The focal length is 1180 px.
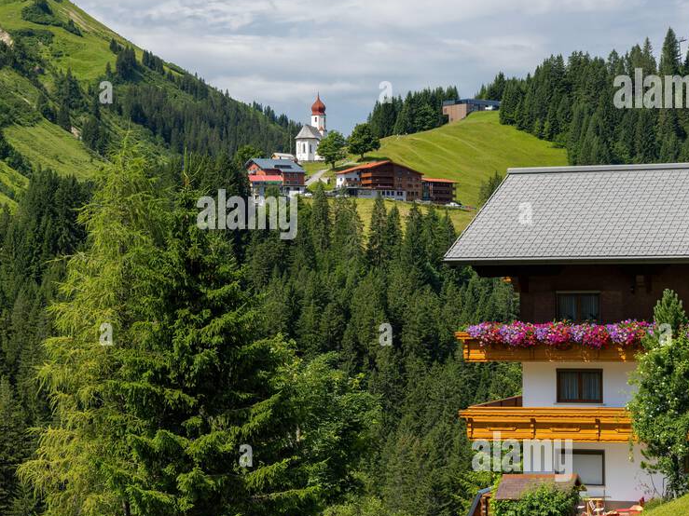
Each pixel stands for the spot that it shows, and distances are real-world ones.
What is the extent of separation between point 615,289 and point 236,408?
1501 centimetres

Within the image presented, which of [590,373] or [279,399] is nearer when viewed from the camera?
[279,399]

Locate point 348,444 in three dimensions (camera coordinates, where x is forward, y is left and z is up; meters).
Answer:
(43.78, -0.12, -6.93)

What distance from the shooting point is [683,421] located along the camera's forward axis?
31557mm

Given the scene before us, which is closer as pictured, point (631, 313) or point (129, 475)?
point (129, 475)

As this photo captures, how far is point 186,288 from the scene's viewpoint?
28.7 meters

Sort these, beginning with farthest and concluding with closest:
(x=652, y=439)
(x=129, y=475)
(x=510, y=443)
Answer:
(x=510, y=443)
(x=652, y=439)
(x=129, y=475)

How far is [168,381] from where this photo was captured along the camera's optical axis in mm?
28026

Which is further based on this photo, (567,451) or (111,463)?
(567,451)

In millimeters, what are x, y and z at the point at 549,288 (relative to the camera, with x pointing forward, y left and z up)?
(38456, -6554, -974)

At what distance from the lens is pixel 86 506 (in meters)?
32.2

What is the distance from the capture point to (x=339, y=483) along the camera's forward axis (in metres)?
43.9

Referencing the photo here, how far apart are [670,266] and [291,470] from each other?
49.1ft

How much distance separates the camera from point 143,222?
35.5m

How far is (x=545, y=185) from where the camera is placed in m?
40.9

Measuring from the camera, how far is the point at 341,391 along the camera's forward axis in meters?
48.0

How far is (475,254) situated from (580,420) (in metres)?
5.98

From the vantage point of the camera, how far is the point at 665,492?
3556 cm

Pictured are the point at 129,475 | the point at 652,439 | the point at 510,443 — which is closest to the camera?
the point at 129,475

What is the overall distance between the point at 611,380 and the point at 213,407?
1487 cm

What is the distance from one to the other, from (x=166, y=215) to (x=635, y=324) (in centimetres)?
1456

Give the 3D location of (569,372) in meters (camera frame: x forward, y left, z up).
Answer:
(38.19, -7.12, -3.64)

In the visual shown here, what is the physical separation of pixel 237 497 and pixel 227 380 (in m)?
2.84
